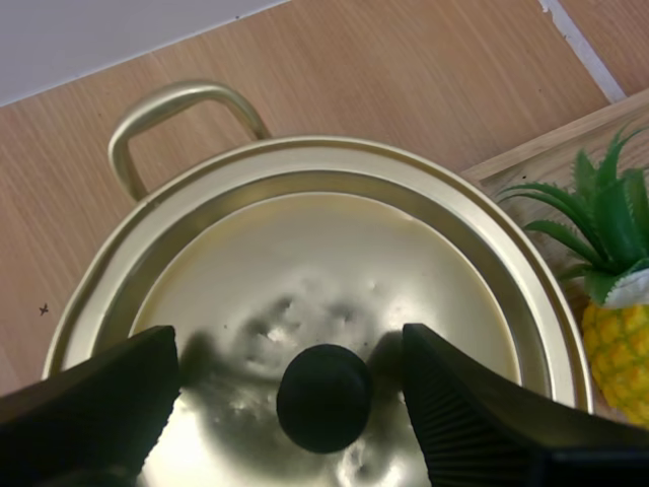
Estimate depth: pixel 119,407. Answer in millimeters. Just the number. Answer: 85
Find the depth of the lid knob at 326,398. Answer in millimeters. Just the number. Answer: 107
distance from camera to pixel 66,137 (millimeters)? Just the number. Answer: 213
Between pixel 261,302 and the lid knob at 326,398, how far is it (millimeters)? Just the number. Answer: 39
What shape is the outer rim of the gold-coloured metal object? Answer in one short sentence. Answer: The rim is circular.
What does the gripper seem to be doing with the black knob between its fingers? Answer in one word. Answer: Grasping
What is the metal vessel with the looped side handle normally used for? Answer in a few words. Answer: Cooking food
